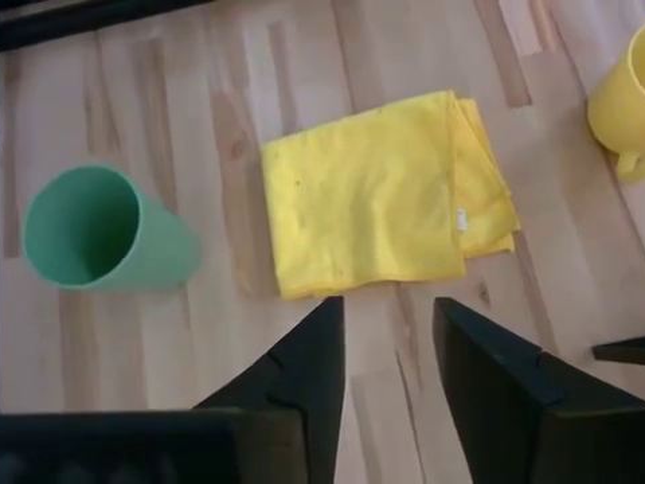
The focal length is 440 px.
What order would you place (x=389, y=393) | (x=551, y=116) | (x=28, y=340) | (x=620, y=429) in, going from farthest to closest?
1. (x=28, y=340)
2. (x=551, y=116)
3. (x=389, y=393)
4. (x=620, y=429)

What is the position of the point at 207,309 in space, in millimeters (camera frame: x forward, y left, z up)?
(410, 104, -62)

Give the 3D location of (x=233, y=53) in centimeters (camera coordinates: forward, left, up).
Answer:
(47.1, 9.4, 20.1)

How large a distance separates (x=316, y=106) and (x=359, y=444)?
1.034ft

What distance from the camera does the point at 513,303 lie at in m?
0.363

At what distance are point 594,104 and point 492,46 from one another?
0.383 ft

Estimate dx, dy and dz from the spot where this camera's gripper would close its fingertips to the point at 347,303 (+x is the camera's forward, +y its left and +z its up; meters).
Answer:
(0.281, -0.003, -0.036)

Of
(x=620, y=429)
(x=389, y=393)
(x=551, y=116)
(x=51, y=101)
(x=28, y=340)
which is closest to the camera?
(x=620, y=429)

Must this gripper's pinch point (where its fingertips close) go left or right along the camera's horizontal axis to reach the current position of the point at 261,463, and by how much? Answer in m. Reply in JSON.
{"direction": "left", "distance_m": 0.025}

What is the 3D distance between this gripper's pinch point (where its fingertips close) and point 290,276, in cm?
28.3

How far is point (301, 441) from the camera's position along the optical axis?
0.051m

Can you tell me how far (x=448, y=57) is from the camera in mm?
427

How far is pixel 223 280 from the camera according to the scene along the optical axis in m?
0.414

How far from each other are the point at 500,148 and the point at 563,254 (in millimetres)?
113

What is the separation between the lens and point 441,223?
370 mm

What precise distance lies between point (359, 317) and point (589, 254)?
208 millimetres

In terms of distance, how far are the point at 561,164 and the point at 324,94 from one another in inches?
9.32

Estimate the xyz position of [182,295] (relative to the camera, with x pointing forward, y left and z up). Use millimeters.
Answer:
(418, 129, -49)

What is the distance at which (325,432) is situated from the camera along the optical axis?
0.232ft

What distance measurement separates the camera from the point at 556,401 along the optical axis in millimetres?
58

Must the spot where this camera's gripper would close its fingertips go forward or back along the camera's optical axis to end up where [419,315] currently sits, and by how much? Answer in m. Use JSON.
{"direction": "forward", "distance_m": 0.267}

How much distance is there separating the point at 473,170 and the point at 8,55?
0.532 metres

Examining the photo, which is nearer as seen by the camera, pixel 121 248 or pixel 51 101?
pixel 121 248

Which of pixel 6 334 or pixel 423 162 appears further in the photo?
pixel 6 334

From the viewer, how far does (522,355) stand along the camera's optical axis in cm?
7.2

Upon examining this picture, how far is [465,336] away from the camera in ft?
0.276
